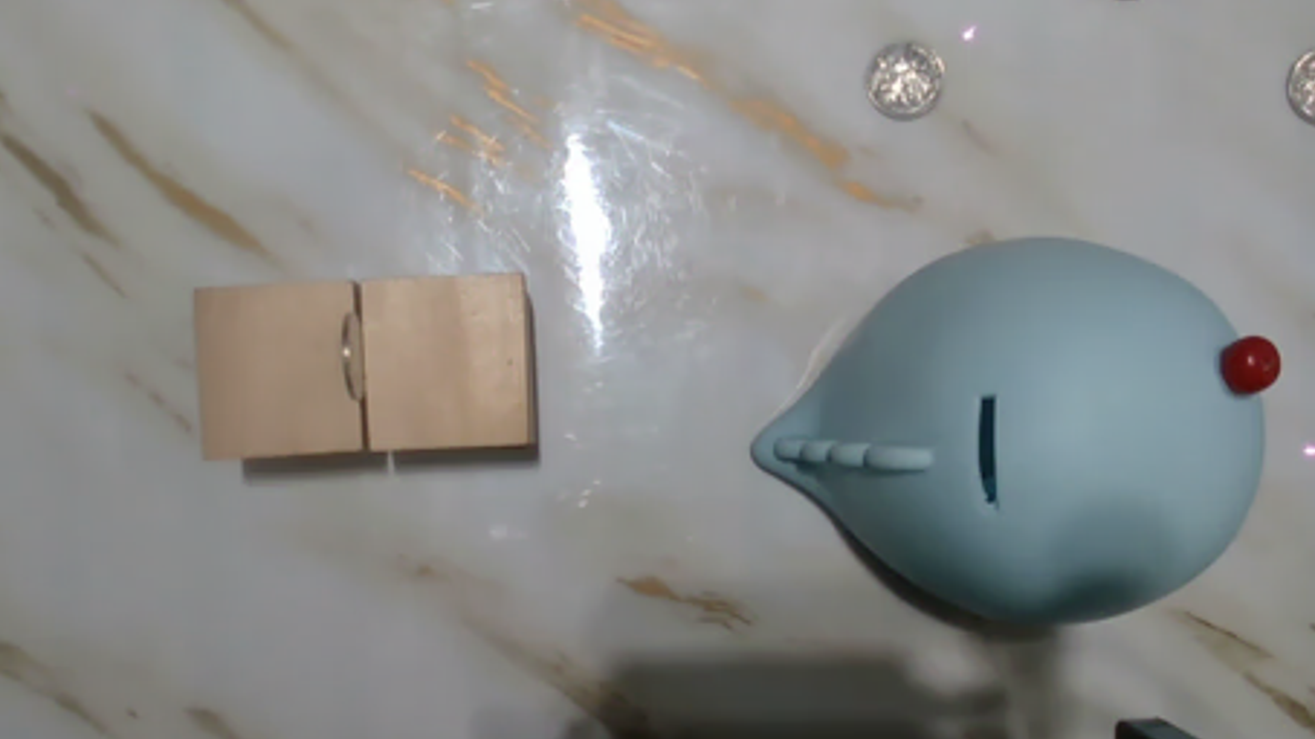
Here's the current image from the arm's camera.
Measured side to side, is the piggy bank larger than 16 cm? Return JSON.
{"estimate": false}
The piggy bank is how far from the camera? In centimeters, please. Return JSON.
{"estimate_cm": 31.9}
